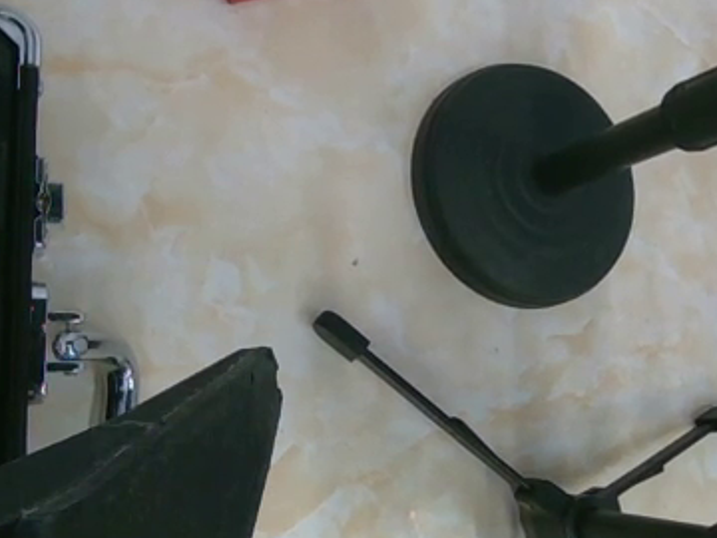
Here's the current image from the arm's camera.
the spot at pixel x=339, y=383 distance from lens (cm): 34
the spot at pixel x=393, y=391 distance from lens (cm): 35
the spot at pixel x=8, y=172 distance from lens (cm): 27
